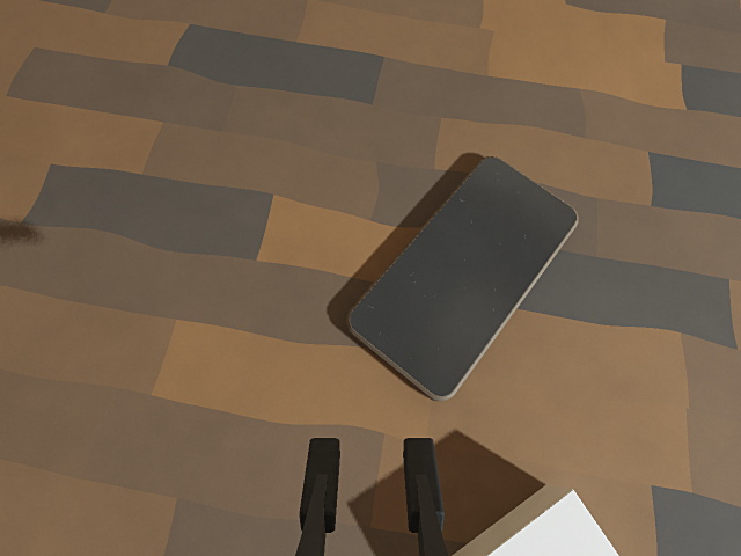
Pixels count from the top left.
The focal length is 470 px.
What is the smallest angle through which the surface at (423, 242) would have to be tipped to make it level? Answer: 0°
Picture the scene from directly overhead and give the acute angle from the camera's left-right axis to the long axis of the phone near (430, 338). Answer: 51°
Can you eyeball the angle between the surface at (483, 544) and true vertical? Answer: 0°
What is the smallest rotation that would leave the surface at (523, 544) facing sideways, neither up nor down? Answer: 90°
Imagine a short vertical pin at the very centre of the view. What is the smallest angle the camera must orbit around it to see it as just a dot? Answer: 21°
